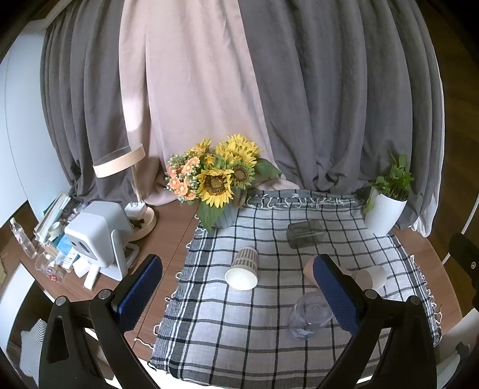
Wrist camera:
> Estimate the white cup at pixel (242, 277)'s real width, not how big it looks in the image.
approx. 62 millimetres
